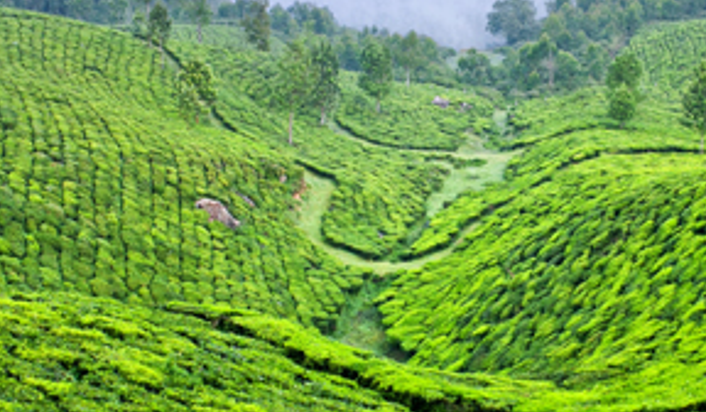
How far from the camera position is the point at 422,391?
41.4 m

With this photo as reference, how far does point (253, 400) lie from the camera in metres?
36.4

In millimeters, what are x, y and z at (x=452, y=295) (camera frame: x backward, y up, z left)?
(-74957, -8441, -9564)

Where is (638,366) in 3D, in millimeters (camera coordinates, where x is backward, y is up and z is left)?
(-42359, -8965, -15800)

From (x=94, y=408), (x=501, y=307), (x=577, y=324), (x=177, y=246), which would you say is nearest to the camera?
(x=94, y=408)

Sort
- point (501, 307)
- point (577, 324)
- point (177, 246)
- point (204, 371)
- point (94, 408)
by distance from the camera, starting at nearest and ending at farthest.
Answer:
point (94, 408) → point (204, 371) → point (577, 324) → point (501, 307) → point (177, 246)

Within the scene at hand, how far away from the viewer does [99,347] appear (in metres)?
37.5

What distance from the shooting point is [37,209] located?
7556cm

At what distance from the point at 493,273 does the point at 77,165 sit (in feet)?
143

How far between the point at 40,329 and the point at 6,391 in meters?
6.44

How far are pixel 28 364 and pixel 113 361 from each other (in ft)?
10.7

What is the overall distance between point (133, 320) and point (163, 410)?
1196 centimetres

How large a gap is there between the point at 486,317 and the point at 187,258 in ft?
97.0

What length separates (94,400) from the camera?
32664 millimetres

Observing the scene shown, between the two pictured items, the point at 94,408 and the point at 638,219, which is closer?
the point at 94,408

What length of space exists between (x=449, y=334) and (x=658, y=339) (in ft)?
78.5

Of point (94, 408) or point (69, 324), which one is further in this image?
point (69, 324)

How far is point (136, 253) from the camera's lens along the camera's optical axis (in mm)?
75896

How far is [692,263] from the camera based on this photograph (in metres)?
49.9

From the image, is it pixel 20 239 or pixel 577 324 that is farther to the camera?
pixel 20 239

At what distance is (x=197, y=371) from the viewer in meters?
38.2

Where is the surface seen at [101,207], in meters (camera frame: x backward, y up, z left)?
(-80.71, 0.10, 23.03)

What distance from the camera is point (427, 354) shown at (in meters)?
64.8
